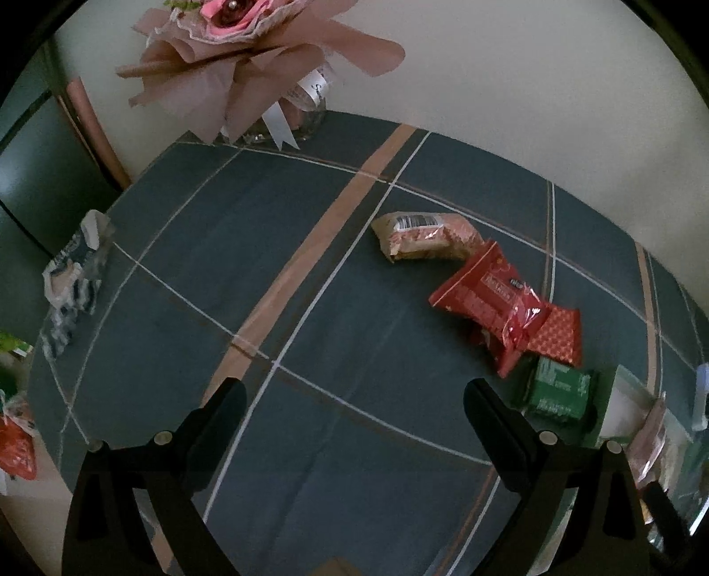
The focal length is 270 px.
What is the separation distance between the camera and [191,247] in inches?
9.98

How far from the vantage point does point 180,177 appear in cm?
31.3

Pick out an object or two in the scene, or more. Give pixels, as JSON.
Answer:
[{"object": "paper-wrapped bouquet", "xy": [247, 57]}]

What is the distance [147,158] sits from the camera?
34.9cm

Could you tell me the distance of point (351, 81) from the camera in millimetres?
310

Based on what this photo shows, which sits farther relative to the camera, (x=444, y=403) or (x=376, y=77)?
(x=376, y=77)

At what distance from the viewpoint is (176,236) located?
262mm

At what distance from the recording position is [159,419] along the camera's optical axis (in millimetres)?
179

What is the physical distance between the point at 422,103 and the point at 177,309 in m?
0.403

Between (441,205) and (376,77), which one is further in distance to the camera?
(376,77)

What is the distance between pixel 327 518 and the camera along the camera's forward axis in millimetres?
150

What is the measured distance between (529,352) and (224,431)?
223mm

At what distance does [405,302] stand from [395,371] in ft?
0.190

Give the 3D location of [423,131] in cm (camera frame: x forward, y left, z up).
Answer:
(33.3, -10.2, 25.3)

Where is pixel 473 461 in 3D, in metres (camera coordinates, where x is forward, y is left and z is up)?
(0.164, -0.089, -0.118)

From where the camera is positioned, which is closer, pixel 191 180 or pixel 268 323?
pixel 268 323

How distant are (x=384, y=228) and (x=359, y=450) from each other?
169 millimetres

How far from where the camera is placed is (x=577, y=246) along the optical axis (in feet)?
0.796
